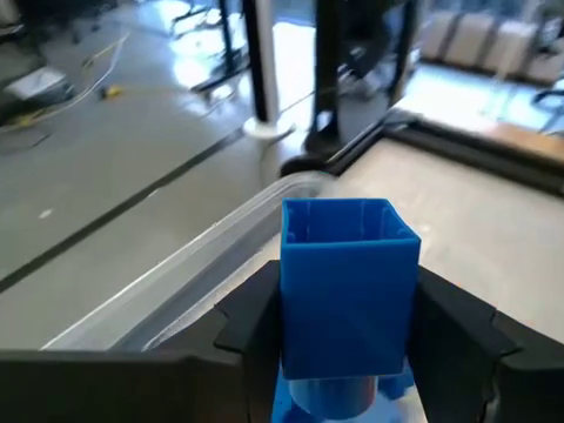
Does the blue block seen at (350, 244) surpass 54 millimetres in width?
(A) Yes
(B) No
(B) No

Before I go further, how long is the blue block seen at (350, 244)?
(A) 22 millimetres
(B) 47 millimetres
(B) 47 millimetres

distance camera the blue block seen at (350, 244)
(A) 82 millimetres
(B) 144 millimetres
(A) 82 millimetres

